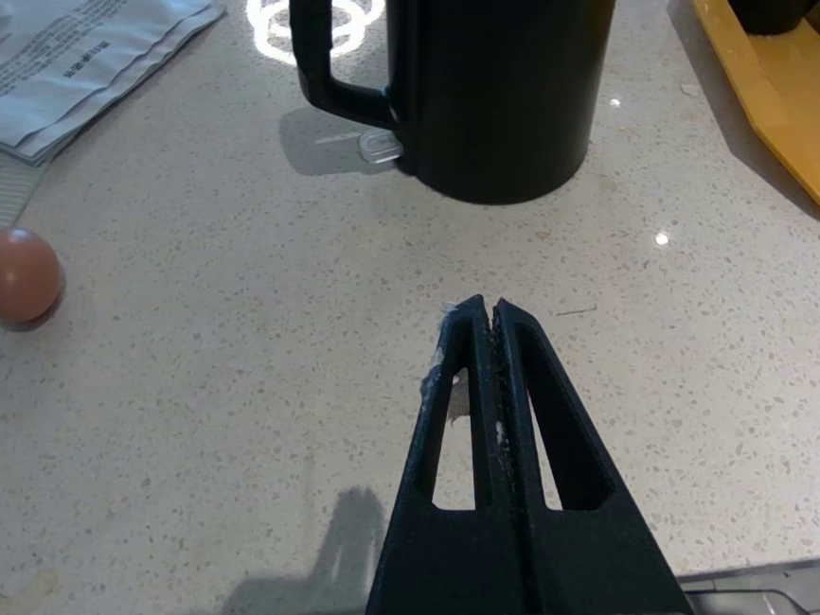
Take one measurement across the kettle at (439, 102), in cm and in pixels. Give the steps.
Actual span ≈ 17.1 cm
Edges: (309, 102), (596, 102)
Span in pixels = 596 - 309 = 287 px
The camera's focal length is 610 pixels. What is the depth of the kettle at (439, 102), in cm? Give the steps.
Depth = focal length * actual span / span in pixels = 610 * 17.1 / 287 = 36.3 cm
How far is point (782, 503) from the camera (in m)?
0.304
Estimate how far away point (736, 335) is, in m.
0.353
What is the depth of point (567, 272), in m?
0.376
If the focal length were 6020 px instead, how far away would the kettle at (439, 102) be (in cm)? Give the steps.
Depth = focal length * actual span / span in pixels = 6020 * 17.1 / 287 = 358.7 cm
